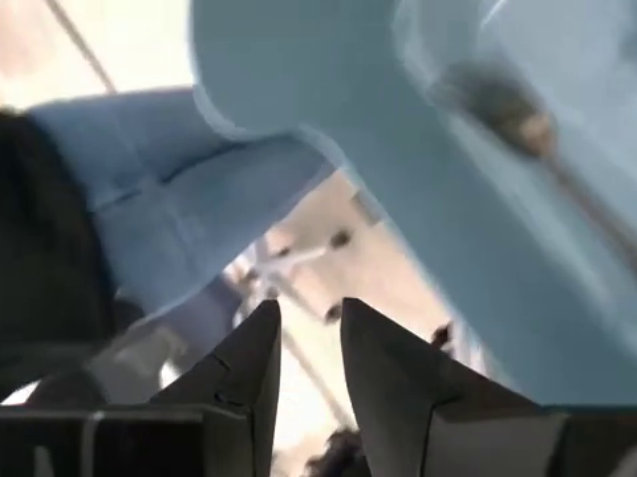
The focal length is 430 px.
- the dark fork at (571, 187) camera distance: 8.1 inches
- measured depth of the spot at pixel (612, 33): 6.9 inches
- the spot at pixel (74, 78) vs the spot at pixel (443, 88) nearer: the spot at pixel (443, 88)
- real distance the dark fork at (571, 187) to the spot at pixel (474, 357): 3.5 inches
